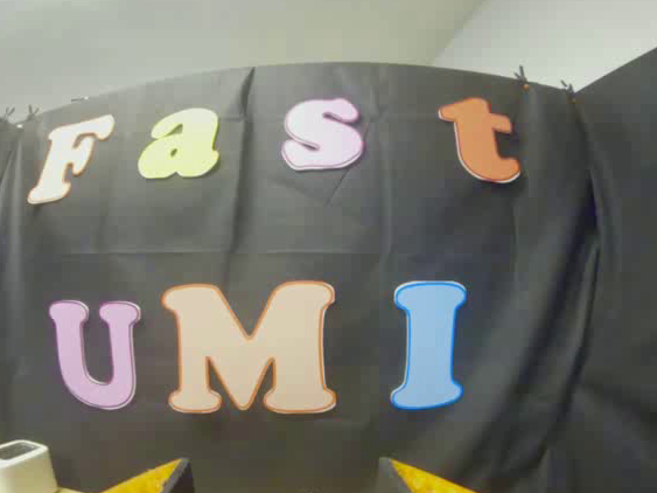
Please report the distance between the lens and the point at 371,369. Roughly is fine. 75 cm
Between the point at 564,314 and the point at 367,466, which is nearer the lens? the point at 367,466
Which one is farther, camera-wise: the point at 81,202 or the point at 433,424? the point at 81,202
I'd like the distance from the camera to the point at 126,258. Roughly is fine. 79 cm
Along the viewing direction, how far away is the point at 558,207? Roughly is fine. 89 cm
